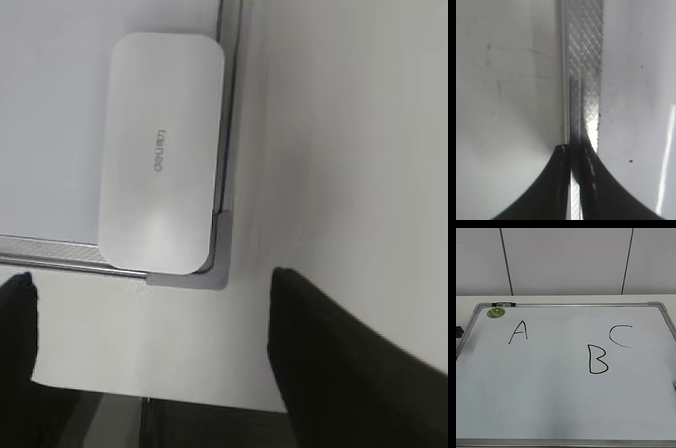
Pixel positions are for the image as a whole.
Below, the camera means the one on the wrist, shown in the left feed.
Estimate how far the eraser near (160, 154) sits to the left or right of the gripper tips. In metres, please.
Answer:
Probably 0.008 metres to the right.
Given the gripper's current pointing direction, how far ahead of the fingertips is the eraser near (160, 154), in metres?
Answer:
0.149 metres from the fingertips.
